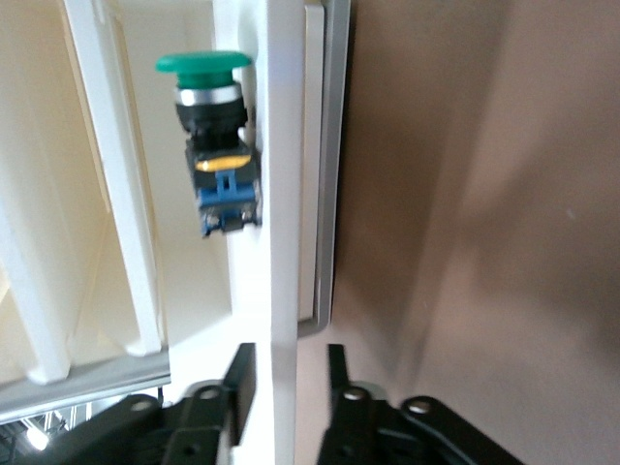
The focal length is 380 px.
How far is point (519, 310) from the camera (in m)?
0.150
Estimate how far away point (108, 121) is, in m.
0.212
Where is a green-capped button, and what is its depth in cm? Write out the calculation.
Position in the image: (201, 70)
Endpoints: (202, 51), (204, 88)
Apparent size = √((204 - 202)² + (88 - 51)²) = 37 px
Physical size ≈ 1.4 cm
Depth = focal length × physical size / apparent size = 380 × 1.4 / 37 = 14.4 cm
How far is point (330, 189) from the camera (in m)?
0.290
